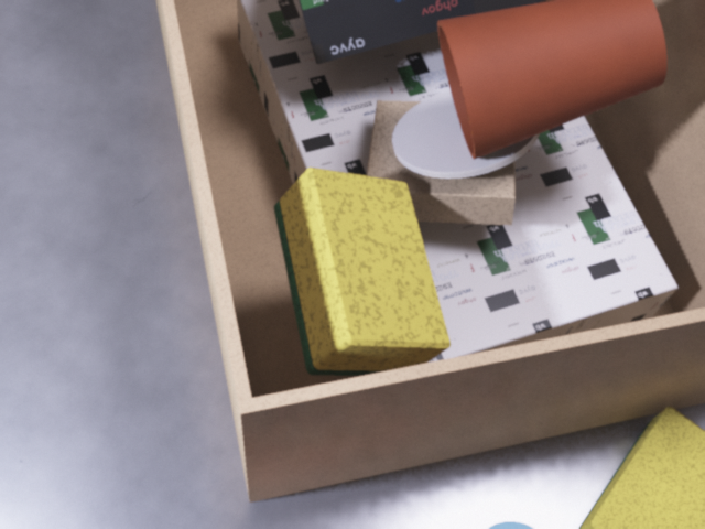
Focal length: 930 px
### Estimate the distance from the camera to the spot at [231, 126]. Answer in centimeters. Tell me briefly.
I'd say 65.4 cm.

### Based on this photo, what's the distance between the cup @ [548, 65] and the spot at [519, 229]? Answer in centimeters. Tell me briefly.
Straight line: 13.3 cm.

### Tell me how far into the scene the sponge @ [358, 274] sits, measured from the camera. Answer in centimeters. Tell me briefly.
I'd say 46.0 cm.

